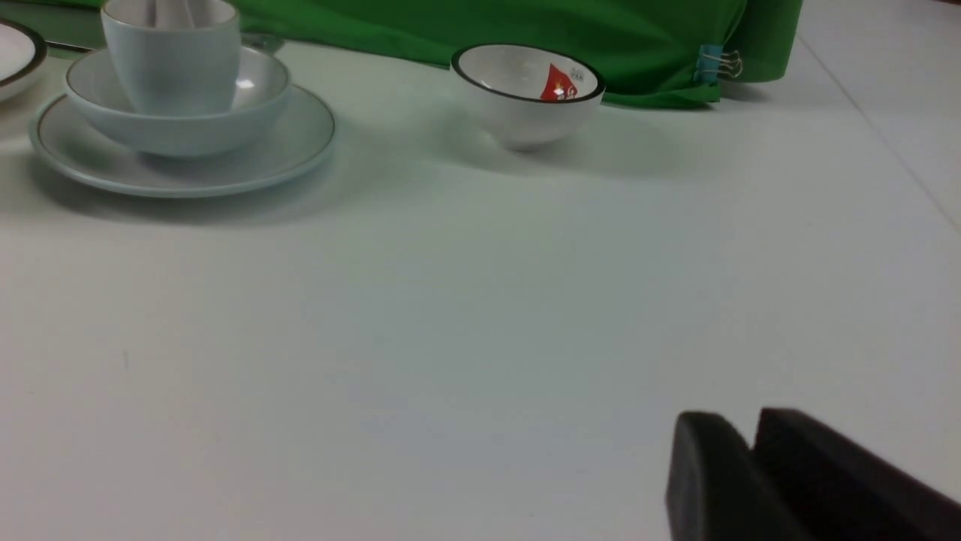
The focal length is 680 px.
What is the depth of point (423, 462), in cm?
28.2
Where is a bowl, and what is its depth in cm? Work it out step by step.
Position in the image: (528, 113)
Endpoints: (455, 87), (596, 109)
Apparent span = sqrt((596 - 455)^2 + (109 - 87)^2) = 143 px
Real span ≈ 9.9 cm
Depth = focal length * real span / apparent span = 680 * 9.9 / 143 = 47.1 cm
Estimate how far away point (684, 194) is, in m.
0.494
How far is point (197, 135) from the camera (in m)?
0.391
